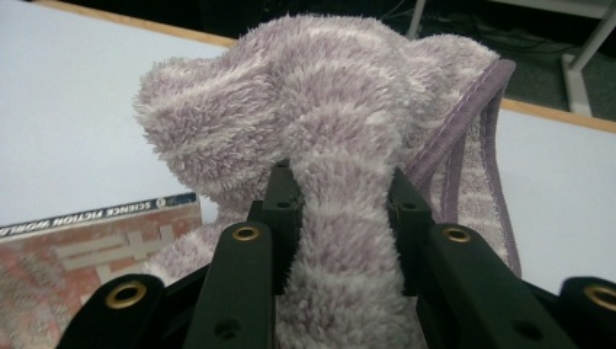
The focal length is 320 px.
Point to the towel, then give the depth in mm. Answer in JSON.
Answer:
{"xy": [327, 109], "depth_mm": 79}

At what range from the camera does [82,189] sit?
0.724 ft

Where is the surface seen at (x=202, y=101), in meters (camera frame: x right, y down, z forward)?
(-0.031, -0.021, 0.092)

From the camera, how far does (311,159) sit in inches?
3.04

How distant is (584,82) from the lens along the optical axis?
1.37 meters

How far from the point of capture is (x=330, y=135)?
0.08 meters

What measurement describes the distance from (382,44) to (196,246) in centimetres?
7.9

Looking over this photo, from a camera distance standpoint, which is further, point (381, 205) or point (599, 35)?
point (599, 35)

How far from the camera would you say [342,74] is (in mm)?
81

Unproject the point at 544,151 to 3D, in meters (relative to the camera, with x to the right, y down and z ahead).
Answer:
(0.183, -0.017, 0.243)

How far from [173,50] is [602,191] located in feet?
1.29

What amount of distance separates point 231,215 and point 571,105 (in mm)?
1614

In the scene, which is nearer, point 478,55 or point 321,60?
point 321,60

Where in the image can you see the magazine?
(95,240)

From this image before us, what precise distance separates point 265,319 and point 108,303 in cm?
2.8

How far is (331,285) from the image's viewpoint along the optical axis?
0.07 meters

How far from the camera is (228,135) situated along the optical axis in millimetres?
93

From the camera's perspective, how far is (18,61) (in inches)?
12.63

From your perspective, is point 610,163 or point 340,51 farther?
point 610,163
